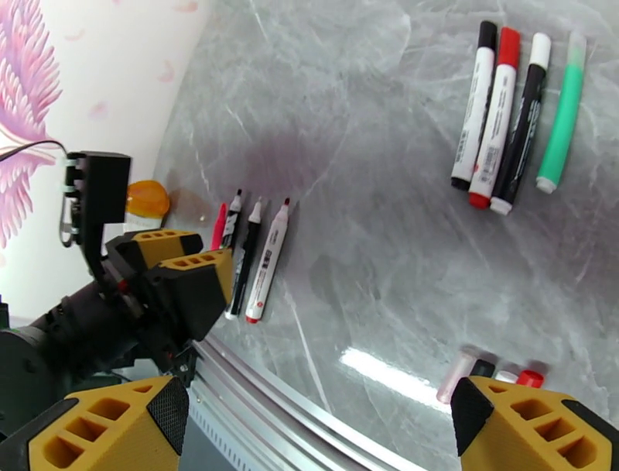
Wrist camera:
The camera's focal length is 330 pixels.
Prompt: If you cropped rows off the top of the photo one at a time, which of the green pen seen at (548, 175) or the black pen seen at (241, 275) would disappear first?
1) the black pen
2) the green pen
Response: 2) the green pen

Prompt: If the black pen seen at (241, 275) gets picked up only if it is not closer to the camera than the green pen seen at (548, 175), does the black pen seen at (241, 275) get picked up?
1) yes
2) no
Response: 1) yes

Prompt: Advising a photographer using on-camera flash on two matching objects: which risks being overexposed, the black pen seen at (241, 275) or the black cap seen at (488, 30)?
1) the black pen
2) the black cap
Response: 2) the black cap

Prompt: Suppose a hand presses on the camera-view left side of the black pen seen at (241, 275) and shoves it sideways; will the black pen seen at (241, 275) go toward the gripper or away from the gripper?
1) toward the gripper
2) away from the gripper
Response: 1) toward the gripper

Prompt: To drag a cursor across this photo from the red cap seen at (510, 36) to the black pen seen at (241, 275), which way would you move the mouse, right or left?
1) left
2) right
Response: 1) left

Prompt: Trimming the picture strip by strip from its top, does the black pen seen at (241, 275) survive longer than the red cap seen at (510, 36)?
1) no
2) yes
Response: 2) yes

